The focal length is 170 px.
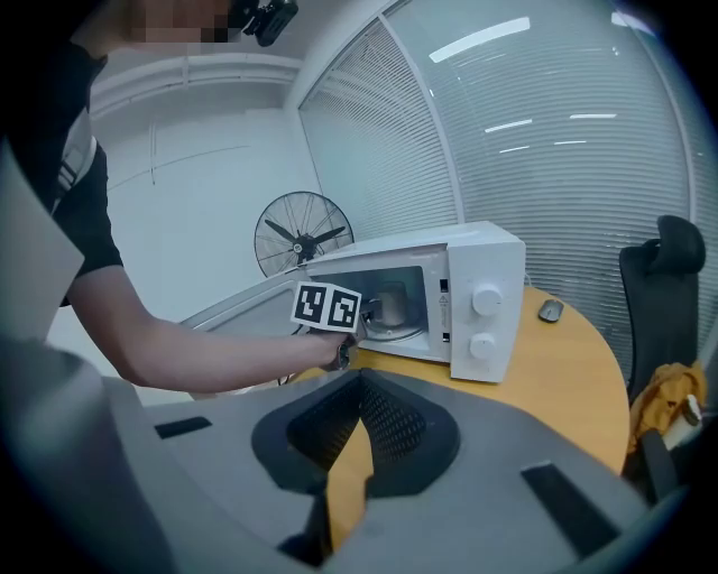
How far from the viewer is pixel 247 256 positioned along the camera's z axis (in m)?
1.236

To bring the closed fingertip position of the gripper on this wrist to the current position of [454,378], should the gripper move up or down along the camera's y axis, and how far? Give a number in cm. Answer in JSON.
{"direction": "down", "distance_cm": 12.4}

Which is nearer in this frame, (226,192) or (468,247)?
(468,247)

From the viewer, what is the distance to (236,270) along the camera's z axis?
47.05 inches

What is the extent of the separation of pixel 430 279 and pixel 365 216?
3.282 feet

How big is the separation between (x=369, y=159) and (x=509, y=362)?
1.165 m

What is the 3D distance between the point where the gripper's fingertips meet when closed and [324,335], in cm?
16.3

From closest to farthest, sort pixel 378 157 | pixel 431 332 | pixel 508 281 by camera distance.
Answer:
1. pixel 508 281
2. pixel 431 332
3. pixel 378 157

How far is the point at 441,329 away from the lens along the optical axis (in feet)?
0.932

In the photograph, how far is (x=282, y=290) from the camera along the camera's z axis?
0.371 meters

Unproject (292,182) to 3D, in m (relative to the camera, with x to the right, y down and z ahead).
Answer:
(-0.627, -0.966, 1.363)

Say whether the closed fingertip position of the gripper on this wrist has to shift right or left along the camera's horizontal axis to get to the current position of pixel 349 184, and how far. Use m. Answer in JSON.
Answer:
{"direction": "left", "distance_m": 0.070}

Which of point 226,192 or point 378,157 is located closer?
point 378,157

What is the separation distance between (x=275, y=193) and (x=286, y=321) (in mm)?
1409

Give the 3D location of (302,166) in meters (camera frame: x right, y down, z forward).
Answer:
(-0.524, -1.089, 1.306)

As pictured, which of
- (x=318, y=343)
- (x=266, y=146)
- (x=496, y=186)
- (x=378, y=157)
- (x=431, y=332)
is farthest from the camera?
(x=266, y=146)

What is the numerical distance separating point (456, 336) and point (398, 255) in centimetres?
16.0

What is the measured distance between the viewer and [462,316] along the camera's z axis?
0.726ft

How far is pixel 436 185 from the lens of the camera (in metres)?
0.713

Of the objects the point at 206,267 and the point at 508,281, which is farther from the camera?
the point at 206,267

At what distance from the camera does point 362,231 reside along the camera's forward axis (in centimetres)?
121.4

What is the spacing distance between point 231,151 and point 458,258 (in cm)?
187.8

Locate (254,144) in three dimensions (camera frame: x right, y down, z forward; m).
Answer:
(-0.966, -1.300, 1.121)

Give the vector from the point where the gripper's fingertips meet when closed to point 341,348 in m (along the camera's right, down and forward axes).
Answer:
(-0.025, 0.052, 0.172)

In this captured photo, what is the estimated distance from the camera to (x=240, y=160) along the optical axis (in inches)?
42.92

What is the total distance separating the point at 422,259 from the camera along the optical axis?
0.254m

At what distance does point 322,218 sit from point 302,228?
169 millimetres
